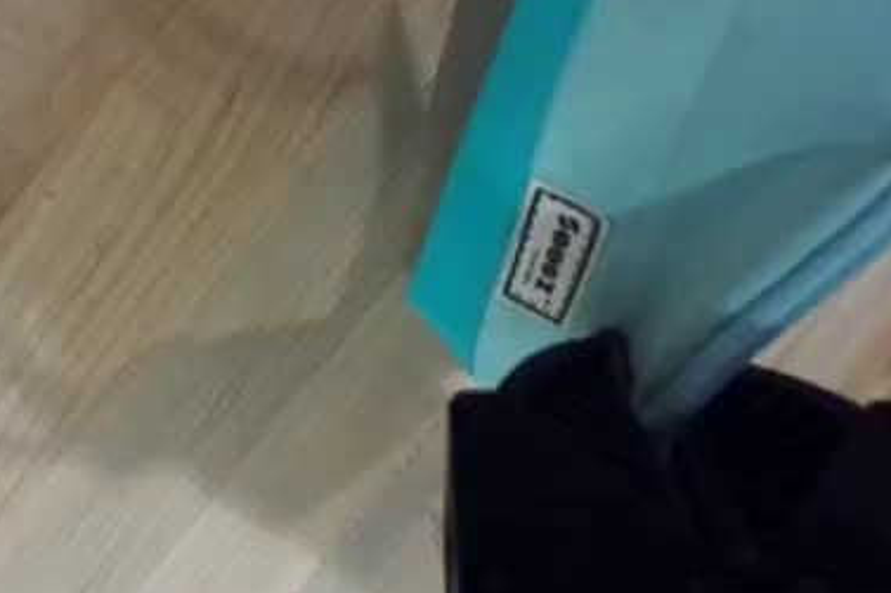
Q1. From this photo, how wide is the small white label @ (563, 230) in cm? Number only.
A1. 1.7

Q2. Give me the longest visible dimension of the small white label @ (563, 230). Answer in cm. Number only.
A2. 2.7

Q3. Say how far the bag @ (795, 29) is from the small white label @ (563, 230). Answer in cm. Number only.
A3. 6.3

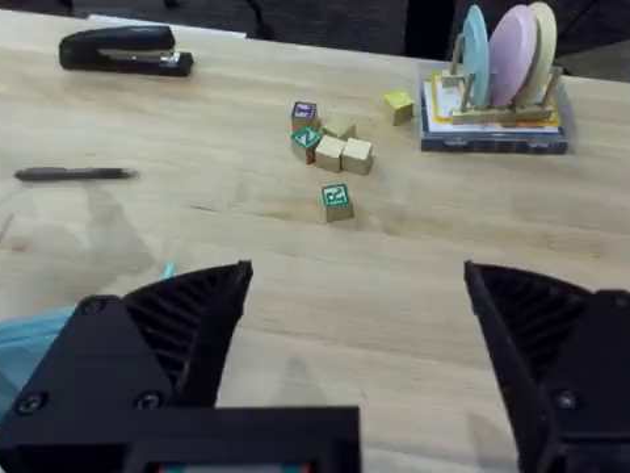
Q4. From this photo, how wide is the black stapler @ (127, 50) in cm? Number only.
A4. 6.3

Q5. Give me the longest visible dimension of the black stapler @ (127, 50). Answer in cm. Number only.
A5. 16.3

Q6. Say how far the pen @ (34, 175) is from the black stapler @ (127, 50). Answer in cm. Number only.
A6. 21.7

